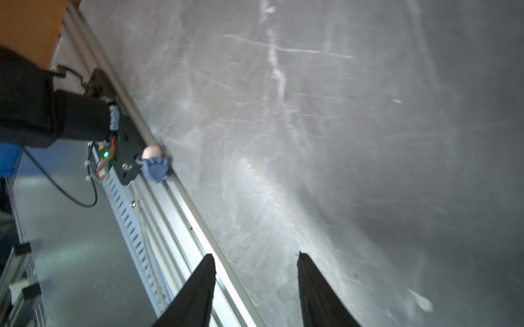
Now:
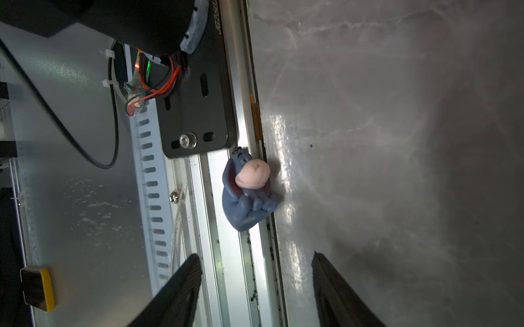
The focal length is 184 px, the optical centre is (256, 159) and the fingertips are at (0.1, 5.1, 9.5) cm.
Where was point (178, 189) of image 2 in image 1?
[135, 198]
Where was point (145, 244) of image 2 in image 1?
[127, 247]
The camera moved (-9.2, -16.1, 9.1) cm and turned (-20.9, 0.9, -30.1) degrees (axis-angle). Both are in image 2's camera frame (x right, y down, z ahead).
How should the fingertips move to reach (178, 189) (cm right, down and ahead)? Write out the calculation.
In image 1: (135, 198)
Lens distortion: small
With the camera's turn undone = (135, 198) rotated by (20.9, -0.9, 30.1) degrees = (139, 62)
Disparity in y = 62 - 189 = -127 px
Pixels from centre = 62 - 159 = -97 px
Depth = (focal length * move down - pixels from centre * move ahead) / disparity = (184 * (-16.1) - (-97) * 9.1) / (-127) = (-2962.4 - (-882.7)) / (-127) = -2079.7 / (-127) = 16.4 cm
Right of the camera ~ -6.9 cm
Down from the camera ~ 2.5 cm
From the fingertips = (right, down, depth) - fingertips = (-6.9, 2.5, 16.4) - (0.1, 5.1, 9.5) = (-7.0, -2.6, 6.9) cm
Between the fingers? no
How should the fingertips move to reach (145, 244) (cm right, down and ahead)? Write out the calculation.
In image 1: (127, 247)
Lens distortion: small
With the camera's turn undone = (127, 247) rotated by (20.9, -0.9, 30.1) degrees = (118, 105)
Disparity in y = 105 - 244 = -139 px
Pixels from centre = 105 - 159 = -54 px
Depth = (focal length * move down - pixels from centre * move ahead) / disparity = (184 * (-16.1) - (-54) * 9.1) / (-139) = (-2962.4 - (-491.4)) / (-139) = -2471 / (-139) = 17.8 cm
Right of the camera ~ -10.8 cm
Down from the camera ~ 7.6 cm
From the fingertips = (right, down, depth) - fingertips = (-10.8, 7.6, 17.8) - (0.1, 5.1, 9.5) = (-10.9, 2.5, 8.3) cm
Between the fingers? no
